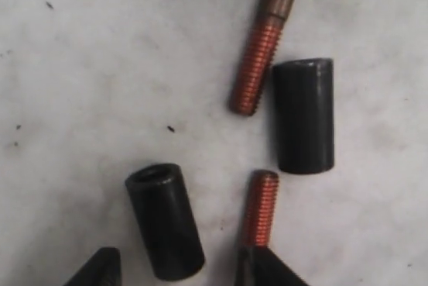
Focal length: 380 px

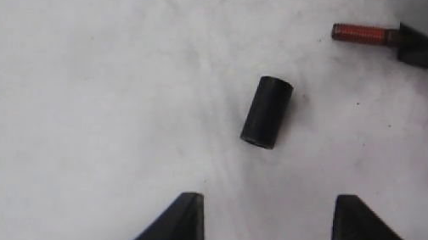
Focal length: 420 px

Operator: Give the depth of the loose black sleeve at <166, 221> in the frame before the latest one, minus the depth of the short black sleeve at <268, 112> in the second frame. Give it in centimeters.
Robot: -8.5
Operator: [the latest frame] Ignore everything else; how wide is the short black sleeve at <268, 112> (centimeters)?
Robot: 1.7
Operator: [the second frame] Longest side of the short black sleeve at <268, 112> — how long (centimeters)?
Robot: 3.4
